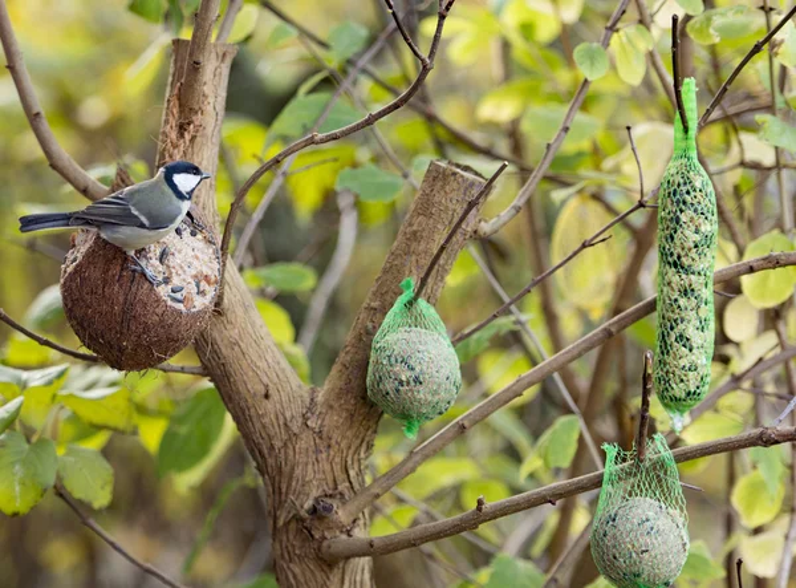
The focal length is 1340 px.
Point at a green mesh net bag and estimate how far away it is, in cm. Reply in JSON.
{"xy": [686, 272], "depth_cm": 89.1}
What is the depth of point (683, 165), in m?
0.89
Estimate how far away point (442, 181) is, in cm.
98.7
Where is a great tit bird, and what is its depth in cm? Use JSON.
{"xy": [133, 211], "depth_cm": 89.4}
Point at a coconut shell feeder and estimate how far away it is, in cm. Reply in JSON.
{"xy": [137, 301], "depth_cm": 89.3}
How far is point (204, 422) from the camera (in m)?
1.13
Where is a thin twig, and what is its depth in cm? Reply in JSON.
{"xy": [543, 356], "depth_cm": 113.5}
